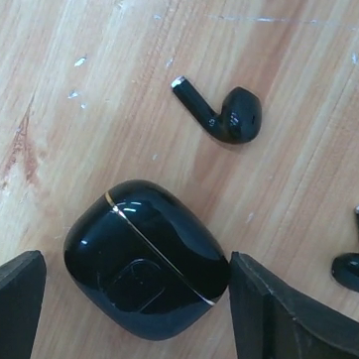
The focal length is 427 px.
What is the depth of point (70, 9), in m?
0.137
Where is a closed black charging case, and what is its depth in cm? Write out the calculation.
Position in the image: (146, 259)
Edge pixels: (91, 206), (201, 316)
Size in the image = √((201 − 91)² + (316 − 206)²) = 156 px
Actual size ≈ 5.2 cm
Distance = focal length × actual size ÷ size in the image = 427 × 5.2 ÷ 156 = 14.2 cm
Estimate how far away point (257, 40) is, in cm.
14.0
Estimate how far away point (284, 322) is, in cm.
8.6
